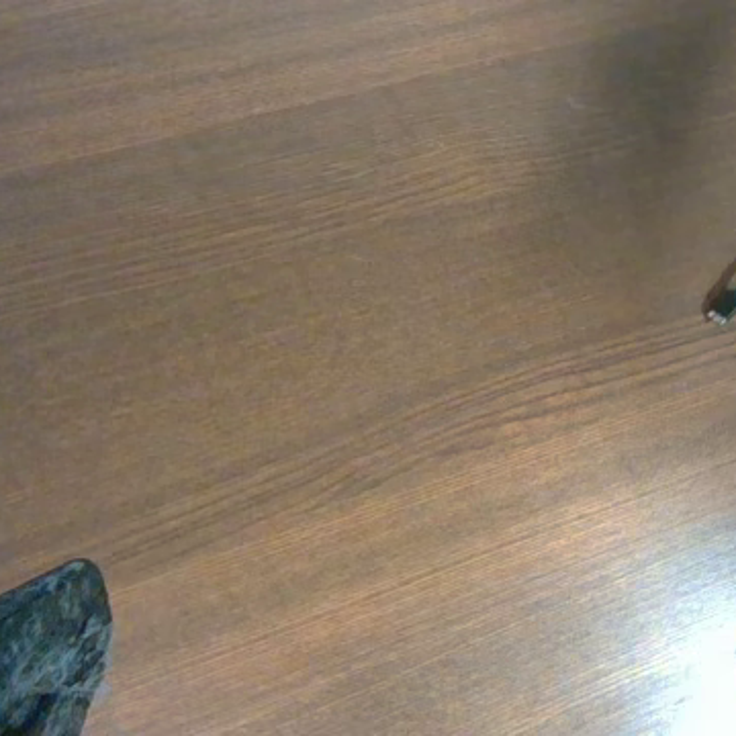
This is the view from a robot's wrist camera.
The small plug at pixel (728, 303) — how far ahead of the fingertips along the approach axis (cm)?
38.2
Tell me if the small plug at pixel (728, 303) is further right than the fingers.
Yep
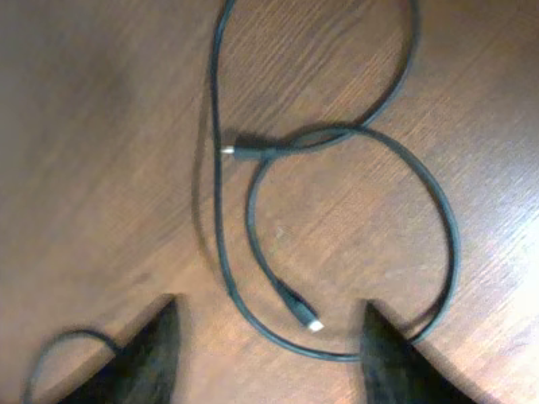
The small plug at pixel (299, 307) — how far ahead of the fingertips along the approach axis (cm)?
19.6
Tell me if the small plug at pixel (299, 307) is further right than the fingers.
Yep
